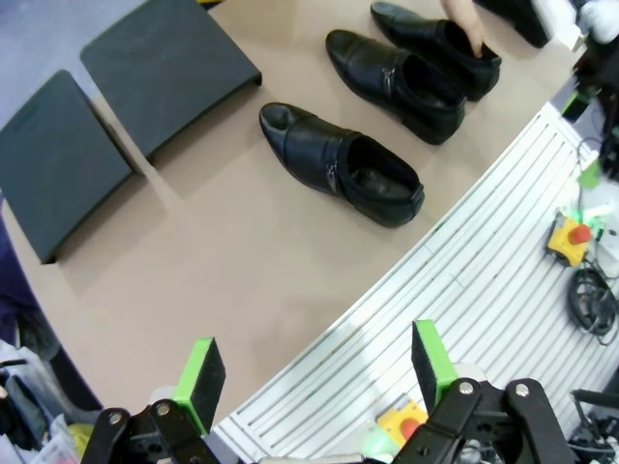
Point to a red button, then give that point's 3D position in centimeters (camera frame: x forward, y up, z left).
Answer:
(571, 237), at (56.8, 0.2, -51.5)

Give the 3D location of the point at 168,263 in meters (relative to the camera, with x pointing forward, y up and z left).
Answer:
(0.493, -0.037, 0.214)

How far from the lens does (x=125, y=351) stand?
46.8cm

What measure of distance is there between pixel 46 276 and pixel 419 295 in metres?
0.673

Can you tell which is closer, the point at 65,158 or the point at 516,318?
the point at 65,158

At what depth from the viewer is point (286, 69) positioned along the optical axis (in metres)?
0.551

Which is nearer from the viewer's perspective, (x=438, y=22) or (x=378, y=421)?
(x=438, y=22)

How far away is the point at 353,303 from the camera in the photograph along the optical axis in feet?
1.585

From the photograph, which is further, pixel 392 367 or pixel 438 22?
pixel 392 367

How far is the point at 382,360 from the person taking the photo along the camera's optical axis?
0.601 metres

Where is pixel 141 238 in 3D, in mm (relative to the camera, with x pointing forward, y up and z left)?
(499, 0, 264)

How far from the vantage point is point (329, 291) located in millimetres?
486

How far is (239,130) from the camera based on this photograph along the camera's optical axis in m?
0.530

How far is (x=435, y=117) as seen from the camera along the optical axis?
1.506 feet

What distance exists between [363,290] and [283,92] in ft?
1.114

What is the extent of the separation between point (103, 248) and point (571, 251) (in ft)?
2.823

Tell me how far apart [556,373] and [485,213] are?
39.0 cm

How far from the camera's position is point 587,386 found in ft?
1.890
